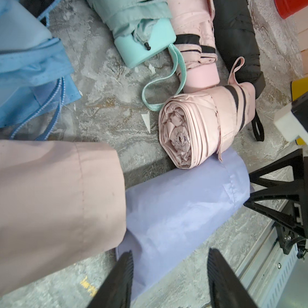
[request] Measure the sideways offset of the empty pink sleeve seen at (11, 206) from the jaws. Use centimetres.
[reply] left by 7.9
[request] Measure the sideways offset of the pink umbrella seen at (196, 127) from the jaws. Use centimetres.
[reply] right by 2.3
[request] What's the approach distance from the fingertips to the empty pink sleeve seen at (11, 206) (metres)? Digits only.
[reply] 0.008
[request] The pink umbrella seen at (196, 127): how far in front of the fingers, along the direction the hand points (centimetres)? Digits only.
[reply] 9.0
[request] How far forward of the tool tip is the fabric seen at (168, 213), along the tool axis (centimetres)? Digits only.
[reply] 4.8
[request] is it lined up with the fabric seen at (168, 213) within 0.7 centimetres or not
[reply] nope
